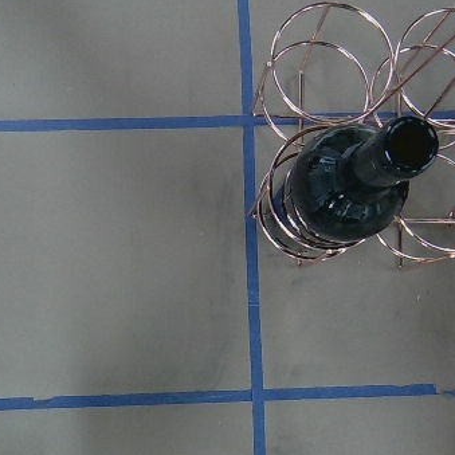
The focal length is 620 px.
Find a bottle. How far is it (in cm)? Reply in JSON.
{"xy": [348, 181], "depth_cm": 34.8}
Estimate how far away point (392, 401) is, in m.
0.53
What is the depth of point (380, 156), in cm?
28.9
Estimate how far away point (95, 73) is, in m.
0.54
